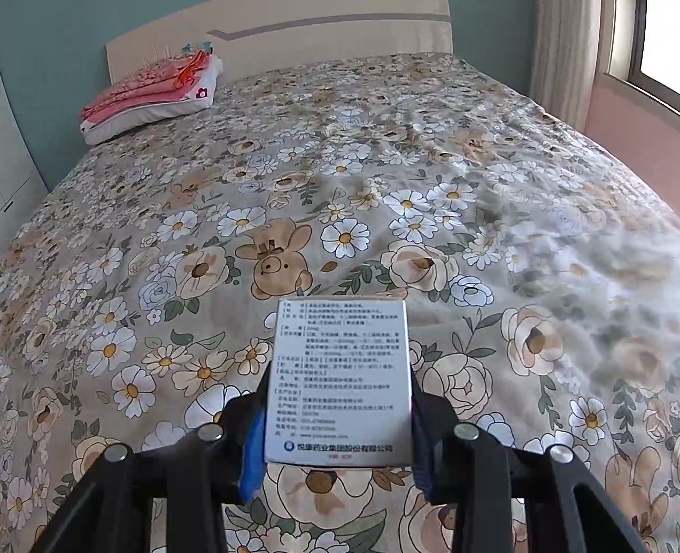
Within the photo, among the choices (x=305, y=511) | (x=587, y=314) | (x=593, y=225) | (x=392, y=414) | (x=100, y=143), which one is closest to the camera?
(x=392, y=414)

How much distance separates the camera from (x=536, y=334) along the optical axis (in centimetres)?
29.8

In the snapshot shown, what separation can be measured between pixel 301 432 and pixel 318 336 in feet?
0.10

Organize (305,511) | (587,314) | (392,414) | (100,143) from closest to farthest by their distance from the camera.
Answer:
(392,414), (305,511), (587,314), (100,143)

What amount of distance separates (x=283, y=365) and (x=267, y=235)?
37.3 centimetres

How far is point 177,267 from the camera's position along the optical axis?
432mm

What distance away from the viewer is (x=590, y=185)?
19.50 inches

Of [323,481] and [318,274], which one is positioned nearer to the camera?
[323,481]

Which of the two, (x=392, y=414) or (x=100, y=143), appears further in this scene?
(x=100, y=143)

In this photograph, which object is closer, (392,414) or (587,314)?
(392,414)

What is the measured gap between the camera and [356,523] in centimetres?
20.0

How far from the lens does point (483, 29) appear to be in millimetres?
1273

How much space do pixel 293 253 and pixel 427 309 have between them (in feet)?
0.61

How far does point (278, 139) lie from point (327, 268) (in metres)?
0.48

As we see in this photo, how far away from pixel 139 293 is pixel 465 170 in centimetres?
57.6

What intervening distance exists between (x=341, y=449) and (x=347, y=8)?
1.76 meters

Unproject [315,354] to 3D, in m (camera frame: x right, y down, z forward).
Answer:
(-0.008, 0.024, 0.098)

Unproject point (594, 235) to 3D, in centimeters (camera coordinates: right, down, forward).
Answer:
(39.6, -6.9, 39.5)

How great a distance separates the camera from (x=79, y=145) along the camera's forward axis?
1.46 metres

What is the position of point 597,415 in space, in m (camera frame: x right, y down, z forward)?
(0.253, 0.133, 0.225)

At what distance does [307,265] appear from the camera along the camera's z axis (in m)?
0.40

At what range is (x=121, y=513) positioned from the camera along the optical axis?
43 millimetres

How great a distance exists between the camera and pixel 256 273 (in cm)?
40.1
